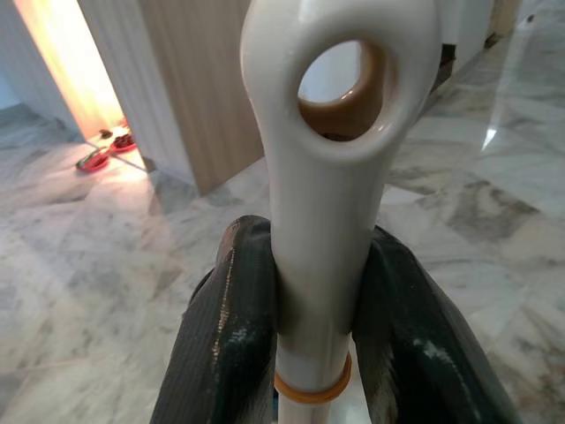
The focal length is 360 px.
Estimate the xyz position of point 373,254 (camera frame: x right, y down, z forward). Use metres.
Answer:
(0.018, 0.009, 0.075)

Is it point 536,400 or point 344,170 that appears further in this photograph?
point 536,400

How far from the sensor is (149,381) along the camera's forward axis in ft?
2.69

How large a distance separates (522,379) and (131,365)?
88.6 cm

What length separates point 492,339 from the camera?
0.82 m

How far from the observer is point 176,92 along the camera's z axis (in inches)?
44.27

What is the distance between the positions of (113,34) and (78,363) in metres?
0.96

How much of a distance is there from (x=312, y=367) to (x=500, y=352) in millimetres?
902

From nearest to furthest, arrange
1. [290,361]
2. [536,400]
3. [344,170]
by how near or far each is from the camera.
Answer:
[344,170] < [290,361] < [536,400]

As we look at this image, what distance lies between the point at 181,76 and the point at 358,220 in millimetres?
1185

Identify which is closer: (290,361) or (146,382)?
(290,361)

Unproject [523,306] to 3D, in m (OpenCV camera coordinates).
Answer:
(0.574, 0.233, 0.864)

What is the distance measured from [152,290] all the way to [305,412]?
100.2 cm

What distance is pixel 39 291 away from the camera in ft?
3.48

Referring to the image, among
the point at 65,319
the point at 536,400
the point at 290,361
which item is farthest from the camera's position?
the point at 65,319

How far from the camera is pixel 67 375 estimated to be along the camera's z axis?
84.6 cm

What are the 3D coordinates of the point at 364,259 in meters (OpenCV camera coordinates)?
(0.016, 0.010, 0.073)

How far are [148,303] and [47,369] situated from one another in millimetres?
268

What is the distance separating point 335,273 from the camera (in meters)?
0.07

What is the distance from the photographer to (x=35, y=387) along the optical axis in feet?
2.75

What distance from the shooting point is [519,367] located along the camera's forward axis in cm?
78.8

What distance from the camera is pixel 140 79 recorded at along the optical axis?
3.811 ft

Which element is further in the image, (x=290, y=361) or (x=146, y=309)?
(x=146, y=309)
